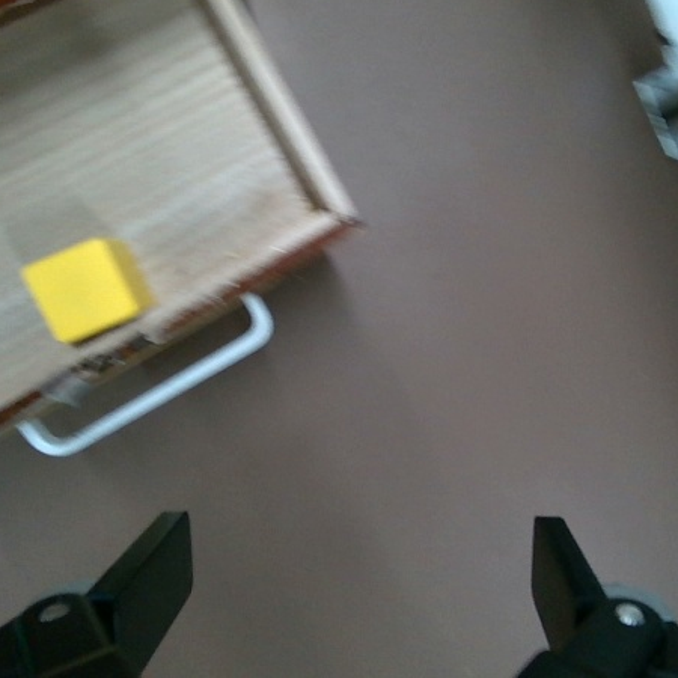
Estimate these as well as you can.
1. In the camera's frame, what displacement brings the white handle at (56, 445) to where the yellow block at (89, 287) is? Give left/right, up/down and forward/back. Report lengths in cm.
10.8 right, 12.1 up, 14.7 back
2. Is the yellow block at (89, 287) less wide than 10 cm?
yep
